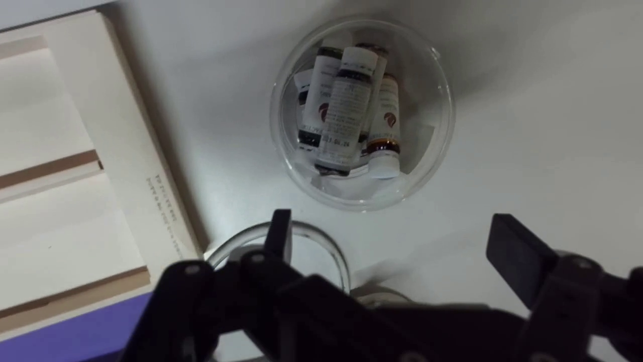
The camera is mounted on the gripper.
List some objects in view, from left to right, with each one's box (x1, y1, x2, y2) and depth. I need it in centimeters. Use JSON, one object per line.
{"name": "white cardboard box", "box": [0, 11, 202, 339], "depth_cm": 27.2}
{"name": "clear round container", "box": [205, 221, 351, 362], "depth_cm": 31.2}
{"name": "clear round container", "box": [270, 17, 455, 211], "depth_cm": 30.6}
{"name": "small labeled vial", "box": [293, 69, 312, 128], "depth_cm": 27.1}
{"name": "small labeled vial", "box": [298, 32, 352, 151], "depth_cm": 24.1}
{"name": "small labeled vial", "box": [315, 47, 378, 176], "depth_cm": 23.2}
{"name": "small labeled vial", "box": [355, 43, 389, 143], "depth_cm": 24.6}
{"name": "small labeled vial", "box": [367, 73, 400, 179], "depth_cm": 25.4}

